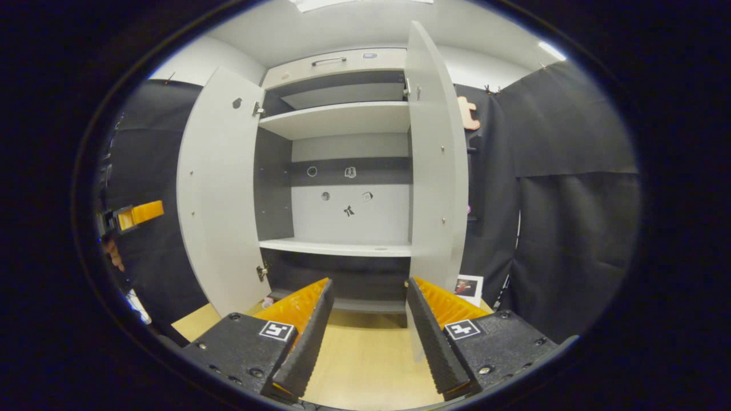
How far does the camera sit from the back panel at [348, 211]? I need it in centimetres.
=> Approximately 75.9 centimetres.
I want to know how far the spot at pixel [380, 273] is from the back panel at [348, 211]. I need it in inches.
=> About 12.5 inches.
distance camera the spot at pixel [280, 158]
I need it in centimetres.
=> Its depth is about 64.2 centimetres.
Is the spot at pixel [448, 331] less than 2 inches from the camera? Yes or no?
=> No
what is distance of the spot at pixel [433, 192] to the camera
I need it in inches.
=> I'd say 10.5 inches.
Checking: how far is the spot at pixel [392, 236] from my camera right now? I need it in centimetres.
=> 75.5 centimetres, roughly.
